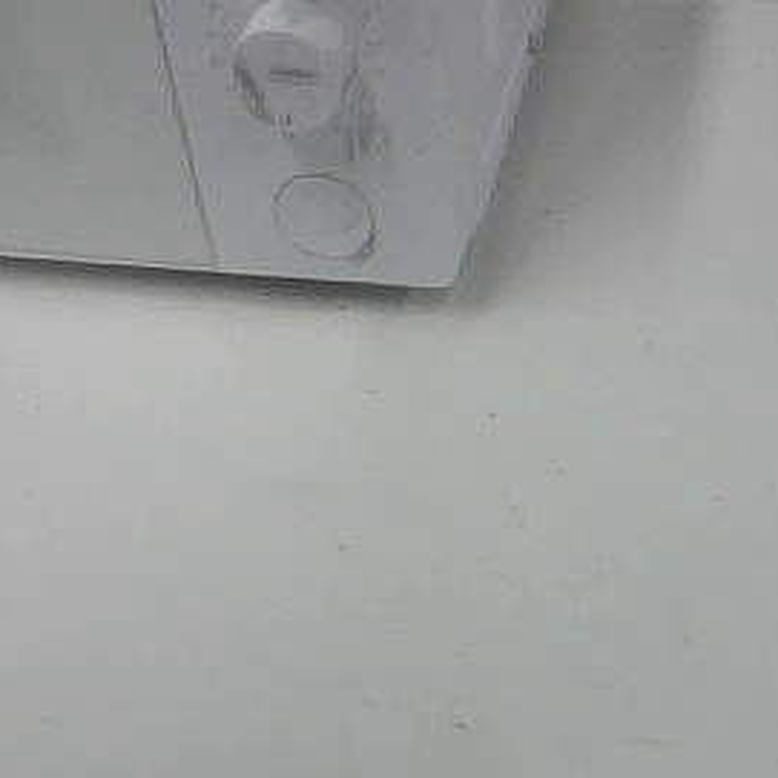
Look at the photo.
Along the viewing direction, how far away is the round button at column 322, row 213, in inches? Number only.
20.2
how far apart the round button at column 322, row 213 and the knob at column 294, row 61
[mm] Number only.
70
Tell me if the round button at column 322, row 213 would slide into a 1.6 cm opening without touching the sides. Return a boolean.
False
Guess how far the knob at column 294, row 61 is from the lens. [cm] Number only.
45.1
